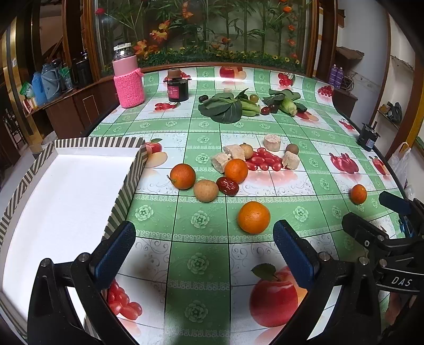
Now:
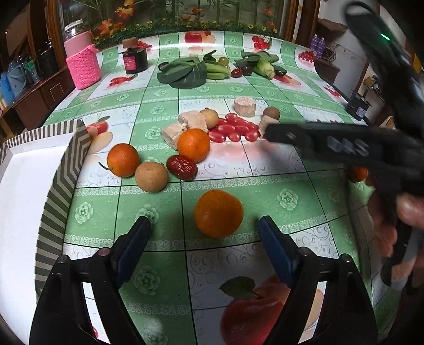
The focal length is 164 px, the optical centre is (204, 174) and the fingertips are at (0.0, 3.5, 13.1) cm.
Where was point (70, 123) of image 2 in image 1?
[131, 140]
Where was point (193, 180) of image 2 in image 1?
[234, 196]
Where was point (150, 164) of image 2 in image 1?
[207, 181]
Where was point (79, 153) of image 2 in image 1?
[140, 166]
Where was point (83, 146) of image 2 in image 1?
[143, 161]
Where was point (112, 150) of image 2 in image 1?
[176, 168]
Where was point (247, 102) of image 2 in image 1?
[274, 139]
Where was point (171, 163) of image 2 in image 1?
[220, 182]
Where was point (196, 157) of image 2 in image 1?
[238, 180]
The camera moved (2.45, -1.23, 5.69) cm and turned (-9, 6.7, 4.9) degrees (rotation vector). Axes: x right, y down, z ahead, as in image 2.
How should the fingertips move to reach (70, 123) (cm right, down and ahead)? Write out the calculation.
Same point in image 1: (131, 140)
Lens distortion: too large to triangulate
Depth ≈ 14.6 cm
Right of the camera ≈ -16.7 cm
Down from the camera ≈ -6.3 cm
From the fingertips = (right, down, depth) - fingertips = (-16.7, -6.3, 14.6) - (0.0, 3.5, 13.1) = (-16.7, -9.8, 1.5) cm
Between the fingers? no
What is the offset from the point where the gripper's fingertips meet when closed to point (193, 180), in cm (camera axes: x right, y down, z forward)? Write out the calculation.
Same point in image 1: (234, 196)
Lens distortion: small
With the camera's turn undone = (234, 196) rotated by (9, -6.7, -4.9) degrees = (215, 168)
Shift in x = 215 - 193 = 22 px
Pixels from centre = 215 - 204 = 11 px
Depth = (focal length × move right - pixels from centre × move ahead) / shift = (164 × 2.45 - 11 × 5.69) / 22 = (401.8 - 62.59) / 22 = 339.21 / 22 = 15.4 cm
Right of the camera = (x - centre x) × depth / focal length = (193 - 204) × 15.4 / 164 = -1.0 cm
Down from the camera = (y - centre y) × depth / focal length = (180 - 174) × 15.4 / 164 = 0.6 cm
From the fingertips = (right, down, depth) - fingertips = (-1.0, 0.6, 15.4) - (0.0, 3.5, 13.1) = (-1.0, -2.9, 2.3) cm
Between the fingers? no
